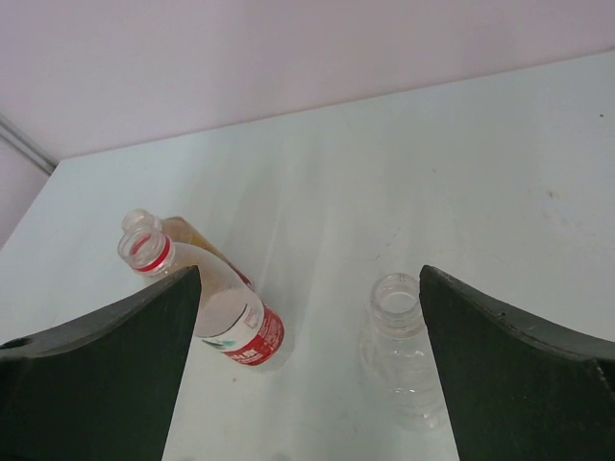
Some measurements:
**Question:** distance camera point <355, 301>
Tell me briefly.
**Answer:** The range from the camera to point <355, 301> is 41.7 cm.

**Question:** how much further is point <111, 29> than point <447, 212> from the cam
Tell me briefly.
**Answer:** The range offset of point <111, 29> beyond point <447, 212> is 13.1 cm.

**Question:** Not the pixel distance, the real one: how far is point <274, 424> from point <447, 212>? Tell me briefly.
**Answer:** The segment joining point <274, 424> and point <447, 212> has a length of 29.9 cm.

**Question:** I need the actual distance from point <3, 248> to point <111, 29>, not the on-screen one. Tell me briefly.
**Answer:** The direct distance between point <3, 248> and point <111, 29> works out to 47.4 cm.

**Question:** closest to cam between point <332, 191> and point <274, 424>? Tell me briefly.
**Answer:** Out of point <332, 191> and point <274, 424>, closest to the camera is point <274, 424>.

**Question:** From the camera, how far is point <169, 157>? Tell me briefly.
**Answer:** From the lens, point <169, 157> is about 70.9 cm away.

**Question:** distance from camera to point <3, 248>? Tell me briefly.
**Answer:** The camera sees point <3, 248> at a depth of 72.1 cm.

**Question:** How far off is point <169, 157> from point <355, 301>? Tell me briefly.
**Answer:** Measured point to point, point <355, 301> and point <169, 157> are 48.4 cm apart.

